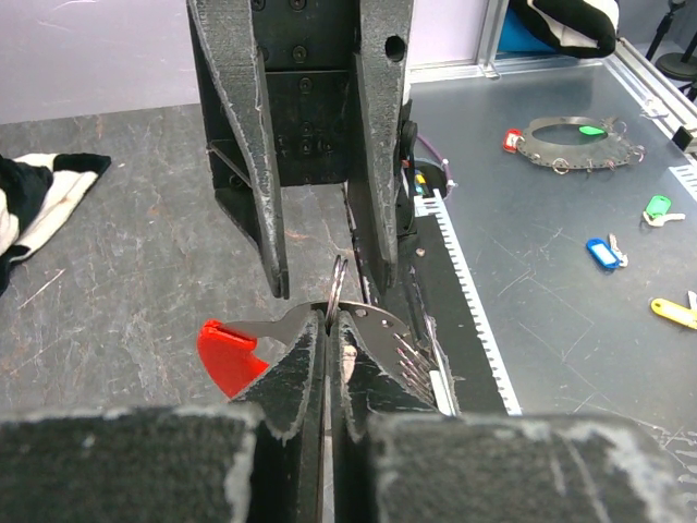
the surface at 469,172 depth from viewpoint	68.4 cm
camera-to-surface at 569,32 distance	80.6 cm
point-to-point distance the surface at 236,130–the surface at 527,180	60.2 cm
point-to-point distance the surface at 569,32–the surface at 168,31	66.6 cm
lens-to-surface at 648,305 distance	53.9 cm
